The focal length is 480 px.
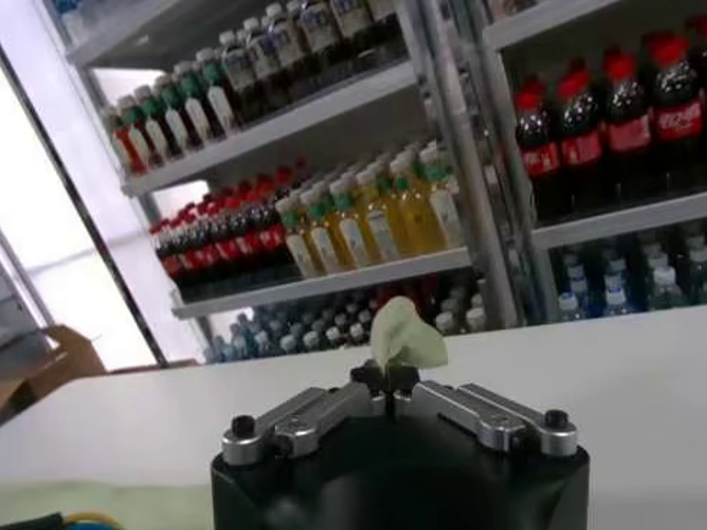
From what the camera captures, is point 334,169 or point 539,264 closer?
point 539,264

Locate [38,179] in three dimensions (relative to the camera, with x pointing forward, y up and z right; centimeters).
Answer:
(241.9, 42.4, -156.3)

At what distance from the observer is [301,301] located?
1.405 metres

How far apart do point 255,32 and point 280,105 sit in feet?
0.491

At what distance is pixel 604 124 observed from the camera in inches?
30.41

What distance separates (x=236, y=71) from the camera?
1038mm

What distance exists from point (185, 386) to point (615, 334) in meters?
0.497

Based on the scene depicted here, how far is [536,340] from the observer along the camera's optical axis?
1.351ft

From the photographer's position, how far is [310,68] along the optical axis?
981 millimetres

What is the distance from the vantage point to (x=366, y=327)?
113.5 centimetres

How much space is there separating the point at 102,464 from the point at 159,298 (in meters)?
2.019

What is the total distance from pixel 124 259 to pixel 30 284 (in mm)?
875

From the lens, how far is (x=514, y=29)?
0.758 meters

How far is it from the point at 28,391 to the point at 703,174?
9.517ft

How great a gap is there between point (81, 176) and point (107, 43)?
4.157ft

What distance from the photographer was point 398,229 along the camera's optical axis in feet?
3.239

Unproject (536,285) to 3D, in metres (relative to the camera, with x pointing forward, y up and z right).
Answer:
(0.897, -0.040, 0.349)

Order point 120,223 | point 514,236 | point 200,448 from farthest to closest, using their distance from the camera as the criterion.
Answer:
1. point 120,223
2. point 514,236
3. point 200,448

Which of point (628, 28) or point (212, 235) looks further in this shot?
point (212, 235)

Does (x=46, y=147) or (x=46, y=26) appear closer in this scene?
(x=46, y=147)

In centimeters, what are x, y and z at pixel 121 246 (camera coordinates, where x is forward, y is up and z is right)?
(235.5, 8.7, -112.4)

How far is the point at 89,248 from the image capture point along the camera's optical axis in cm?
247.6

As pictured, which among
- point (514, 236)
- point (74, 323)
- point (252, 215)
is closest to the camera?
point (514, 236)
